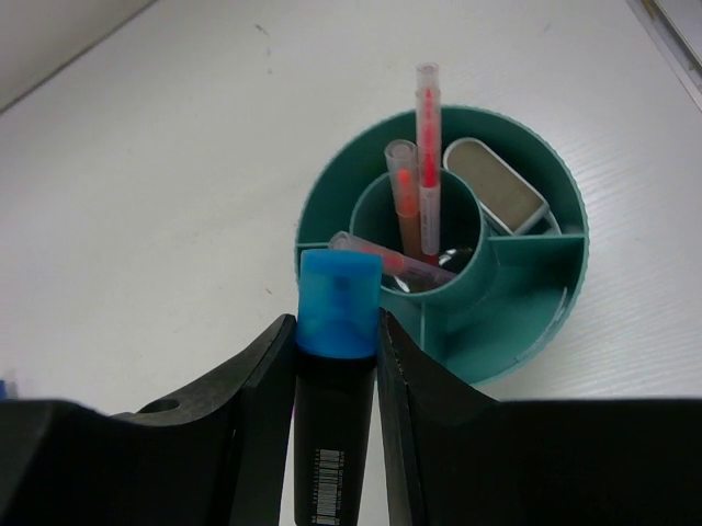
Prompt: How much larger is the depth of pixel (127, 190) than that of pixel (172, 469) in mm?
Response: around 388 millimetres

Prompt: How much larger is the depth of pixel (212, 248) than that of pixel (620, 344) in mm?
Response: around 125 millimetres

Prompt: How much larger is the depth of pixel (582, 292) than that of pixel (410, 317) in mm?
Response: around 49 millimetres

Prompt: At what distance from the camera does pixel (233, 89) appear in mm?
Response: around 410 millimetres

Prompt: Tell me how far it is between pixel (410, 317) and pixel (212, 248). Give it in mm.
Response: around 228 millimetres

